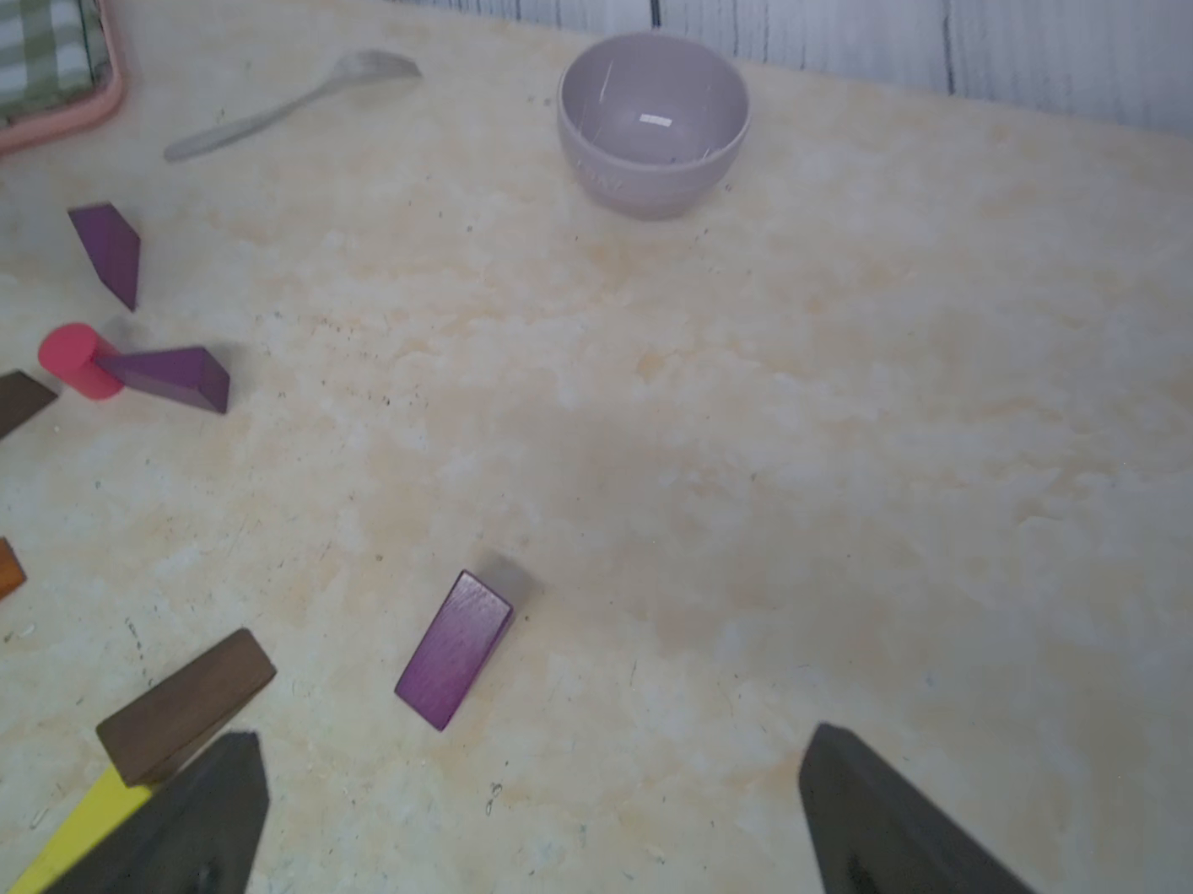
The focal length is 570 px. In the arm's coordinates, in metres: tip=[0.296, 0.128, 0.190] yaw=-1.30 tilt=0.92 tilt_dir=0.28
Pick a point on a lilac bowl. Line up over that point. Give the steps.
Lilac bowl: pixel (654, 108)
Going straight down, the gripper lands at: (546, 729)
Gap right in the picture ≈ 0.069 m
Gap up in the picture ≈ 0.336 m
Picture right, in the arm's axes = (cos(yaw), sin(yaw)) = (cos(-1.30), sin(-1.30)) = (0.267, -0.964)
Picture up, in the arm's axes = (-sin(yaw), cos(yaw)) = (0.964, 0.267)
Move = gap right × picture right + gap up × picture up = 0.069 × (0.267, -0.964) + 0.336 × (0.964, 0.267) = (0.342, 0.023) m
New position = tip + move = (0.296, 0.128) + (0.342, 0.023) = (0.638, 0.151) m
Distance to move = √(0.342² + 0.023²) = 0.343 m
Lined up to begin with (within 0.02 m)? 0.343 ≥ 0.02, so no
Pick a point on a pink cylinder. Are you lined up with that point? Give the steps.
Pink cylinder: pixel (69, 351)
Going straight down, the gripper lands at: (546, 729)
Gap right in the picture ≈ -0.252 m
Gap up in the picture ≈ 0.164 m
Picture right, in the arm's axes = (cos(yaw), sin(yaw)) = (cos(-1.30), sin(-1.30)) = (0.267, -0.964)
Picture up, in the arm's axes = (-sin(yaw), cos(yaw)) = (0.964, 0.267)
Move = gap right × picture right + gap up × picture up = -0.252 × (0.267, -0.964) + 0.164 × (0.964, 0.267) = (0.091, 0.287) m
New position = tip + move = (0.296, 0.128) + (0.091, 0.287) = (0.387, 0.415) m
Distance to move = √(0.091² + 0.287²) = 0.301 m
Lined up (within 0.02 m)? 0.301 ≥ 0.02, so no
